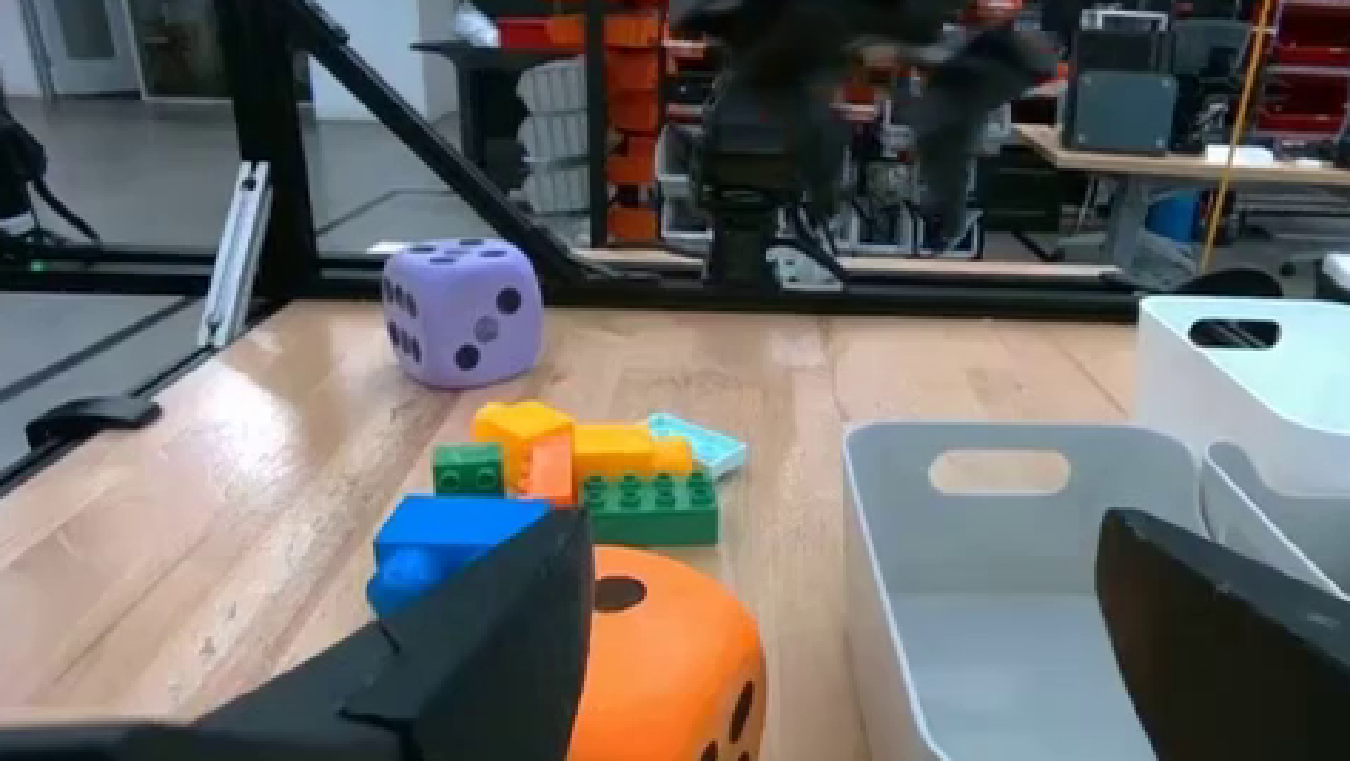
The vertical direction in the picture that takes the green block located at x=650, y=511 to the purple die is up.
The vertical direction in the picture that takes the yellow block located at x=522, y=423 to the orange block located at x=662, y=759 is down.
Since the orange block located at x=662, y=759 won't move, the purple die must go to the right in the image to meet it.
